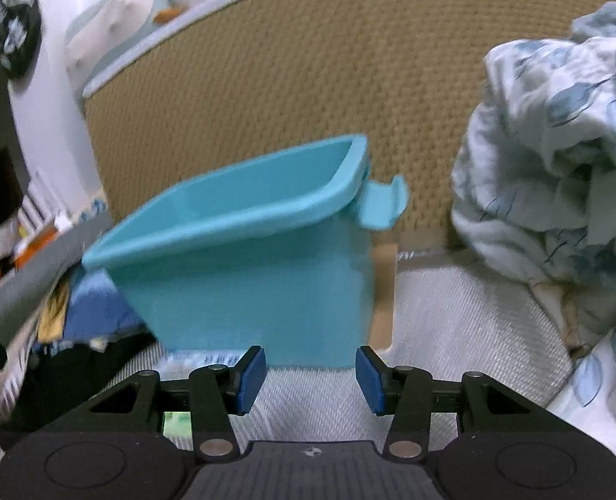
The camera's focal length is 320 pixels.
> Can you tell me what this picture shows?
A teal plastic bin sits on a light textured surface in front of a tan woven-looking panel, with crumpled blue-and-white patterned fabric on the right and black gripper fingers at the bottom.
> At what distance from the camera does the point near (x=252, y=290) appear? Report lengths in mm. Roughly is fine. Number only.
222
> Do you think the spot at pixel (x=247, y=126) or the spot at pixel (x=290, y=233) is closer to the camera?
spot at pixel (x=290, y=233)
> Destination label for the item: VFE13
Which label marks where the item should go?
VFE13
> Is the spot at pixel (x=130, y=161) out past 340 mm from the camera?
Yes.
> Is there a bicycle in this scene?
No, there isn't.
> If you stretched a string from the spot at pixel (x=290, y=233) straight to the spot at pixel (x=247, y=126), how long would it be? Report lengths in mm. Roughly is fine. Number only.
305
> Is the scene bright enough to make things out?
Yes, the scene is well lit and the main objects are easy to see.
